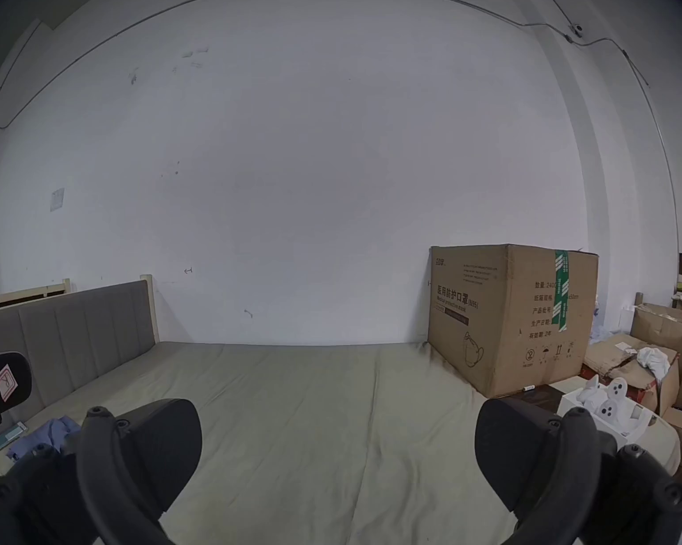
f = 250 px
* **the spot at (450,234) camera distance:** 123 cm
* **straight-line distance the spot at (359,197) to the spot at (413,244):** 35 cm
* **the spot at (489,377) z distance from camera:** 69 cm
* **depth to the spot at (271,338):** 122 cm
